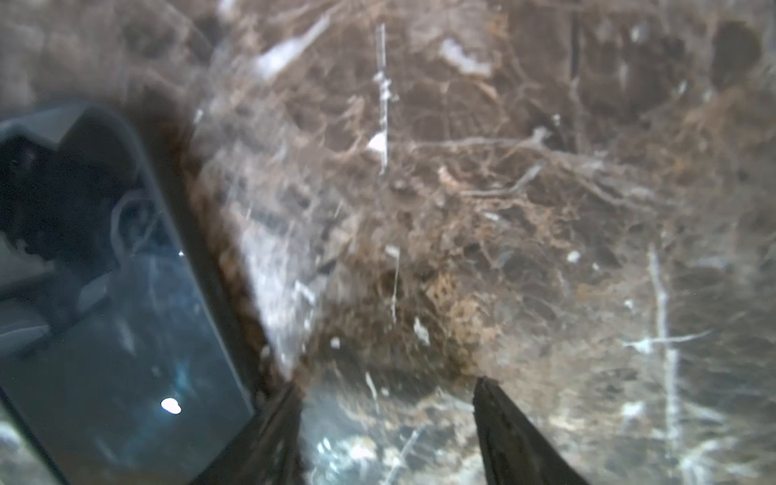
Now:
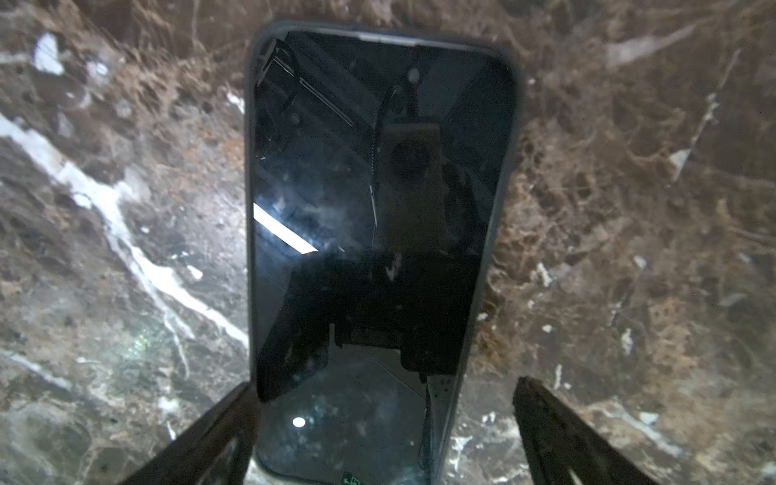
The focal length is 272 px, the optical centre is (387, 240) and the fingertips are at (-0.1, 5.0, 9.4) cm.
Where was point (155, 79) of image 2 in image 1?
out of view
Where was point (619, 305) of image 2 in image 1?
[394, 299]
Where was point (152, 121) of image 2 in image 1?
out of view
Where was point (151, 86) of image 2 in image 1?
out of view
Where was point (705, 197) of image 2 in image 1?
[423, 171]
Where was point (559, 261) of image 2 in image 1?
[313, 275]
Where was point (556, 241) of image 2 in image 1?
[301, 257]
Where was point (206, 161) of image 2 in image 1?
out of view
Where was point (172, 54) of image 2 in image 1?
out of view
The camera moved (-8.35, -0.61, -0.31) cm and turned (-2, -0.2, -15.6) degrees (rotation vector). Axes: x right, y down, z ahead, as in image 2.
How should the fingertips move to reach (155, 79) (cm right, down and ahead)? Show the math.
In image 1: out of view, so can't triangulate
Depth by eye ≈ 8.1 cm
Right of the camera ≈ -6.9 cm
Down from the camera ≈ -4.5 cm
From the fingertips = (right, down, depth) - fingertips = (-6.9, -4.5, 8.1) - (-0.1, 5.0, 9.4) = (-6.8, -9.5, -1.3) cm
Is that point where the fingertips would close? no
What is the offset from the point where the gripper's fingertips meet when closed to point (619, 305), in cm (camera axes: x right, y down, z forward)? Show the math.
In image 1: (394, 299)
Lens distortion: small
Corrected for the turn = (394, 299) rotated by (2, 0.2, 15.6) degrees = (380, 289)
Parallax in x = 380 - 619 = -239 px
Pixels from centre = 380 - 387 = -7 px
Depth = (focal length · move right - pixels from centre · move ahead) / parallax = (272 · (-8.35) - (-7) · (-0.31)) / (-239) = (-2271.2 - 2.17) / (-239) = -2273.37 / (-239) = 9.5 cm
Right of the camera ≈ 8.1 cm
Down from the camera ≈ 2.1 cm
From the fingertips = (right, down, depth) - fingertips = (8.1, 2.1, 9.5) - (-0.1, 5.0, 9.4) = (8.2, -2.9, 0.1) cm
Is that point where the fingertips would close? no
